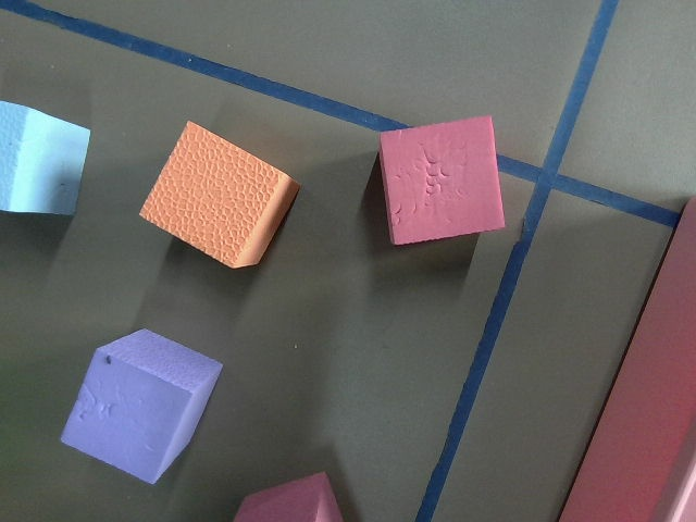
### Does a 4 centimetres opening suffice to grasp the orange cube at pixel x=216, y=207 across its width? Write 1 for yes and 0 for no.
0

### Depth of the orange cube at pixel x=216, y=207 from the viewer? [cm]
27.4 centimetres.

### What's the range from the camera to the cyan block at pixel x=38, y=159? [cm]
29.3 centimetres.

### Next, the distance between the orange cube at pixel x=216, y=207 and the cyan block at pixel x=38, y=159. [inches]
4.5 inches.

